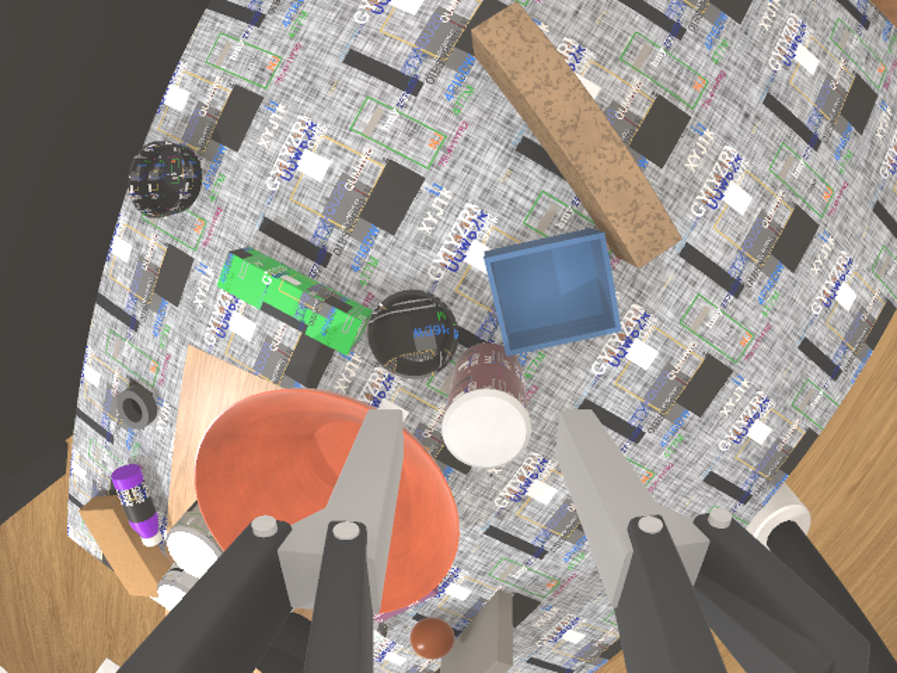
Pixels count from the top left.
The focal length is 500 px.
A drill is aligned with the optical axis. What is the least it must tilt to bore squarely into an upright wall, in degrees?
73°
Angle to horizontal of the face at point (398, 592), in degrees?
67°
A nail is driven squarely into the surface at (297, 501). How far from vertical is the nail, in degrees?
48°
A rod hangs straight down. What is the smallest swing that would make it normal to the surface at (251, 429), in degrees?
54°
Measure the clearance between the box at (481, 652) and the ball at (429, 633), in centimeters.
1.1 cm
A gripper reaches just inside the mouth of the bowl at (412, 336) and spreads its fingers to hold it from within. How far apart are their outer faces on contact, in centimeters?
7.5 cm
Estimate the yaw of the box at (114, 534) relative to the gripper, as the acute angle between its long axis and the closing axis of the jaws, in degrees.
74°
